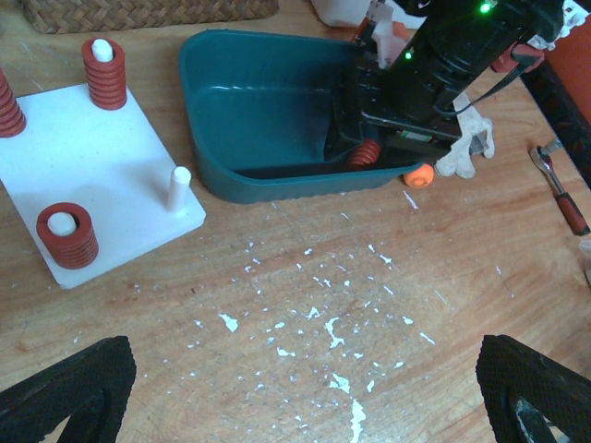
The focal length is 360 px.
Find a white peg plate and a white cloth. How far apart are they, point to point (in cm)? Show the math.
White peg plate: at (111, 175), depth: about 29.5 cm
White cloth: at (466, 152), depth: about 48.6 cm
Difference in the image plane: about 38.5 cm
Depth difference = 48.6 - 29.5 = 19.1 cm
Straight-line distance = sqrt(difference in the image plane^2 + depth difference^2) = sqrt(38.5^2 + 19.1^2) = 43.0 cm
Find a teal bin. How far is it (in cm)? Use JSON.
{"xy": [259, 101], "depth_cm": 39.5}
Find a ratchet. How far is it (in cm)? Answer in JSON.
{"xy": [557, 185], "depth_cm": 54.2}
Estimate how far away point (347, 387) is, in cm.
31.6
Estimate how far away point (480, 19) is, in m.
0.216
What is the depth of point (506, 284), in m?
0.436
